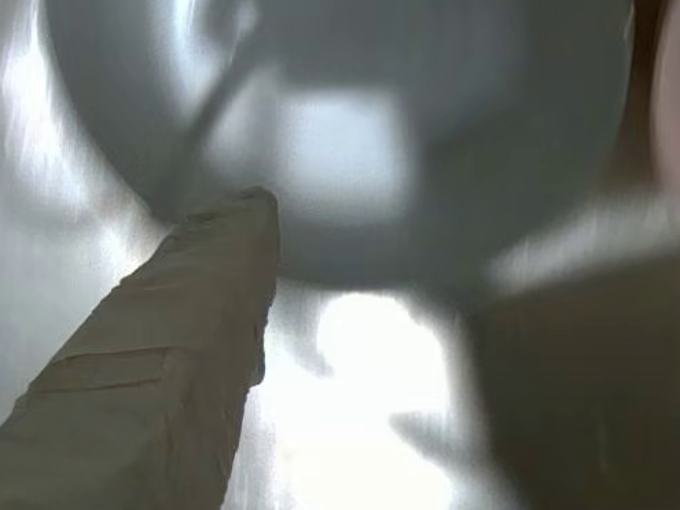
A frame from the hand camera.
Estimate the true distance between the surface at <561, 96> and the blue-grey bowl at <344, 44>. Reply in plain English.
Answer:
The real-world distance between the surface at <561, 96> and the blue-grey bowl at <344, 44> is approximately 62 millimeters.
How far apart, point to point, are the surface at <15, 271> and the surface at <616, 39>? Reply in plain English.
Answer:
The straight-line distance between the surface at <15, 271> and the surface at <616, 39> is 182 millimeters.
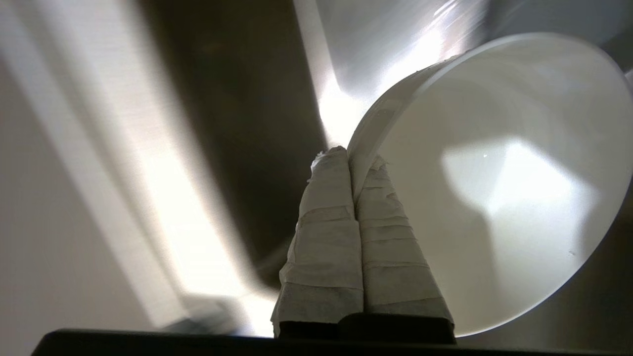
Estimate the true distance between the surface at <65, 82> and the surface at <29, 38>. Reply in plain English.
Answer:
The real-world distance between the surface at <65, 82> and the surface at <29, 38> is approximately 52 millimeters.
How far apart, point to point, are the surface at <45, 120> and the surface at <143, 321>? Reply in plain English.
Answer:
The straight-line distance between the surface at <45, 120> and the surface at <143, 321> is 293 millimeters.
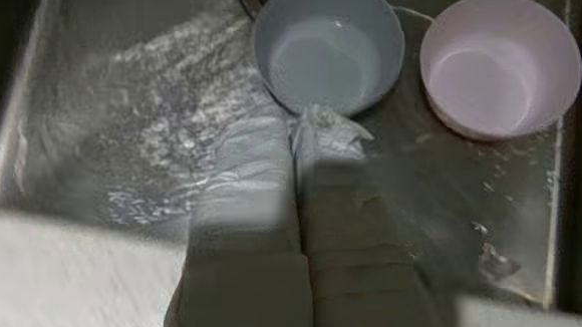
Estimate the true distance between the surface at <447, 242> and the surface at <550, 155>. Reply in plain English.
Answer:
The real-world distance between the surface at <447, 242> and the surface at <550, 155> is approximately 116 millimeters.
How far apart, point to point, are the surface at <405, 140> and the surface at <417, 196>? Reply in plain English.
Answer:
The straight-line distance between the surface at <405, 140> and the surface at <417, 196> is 48 millimeters.
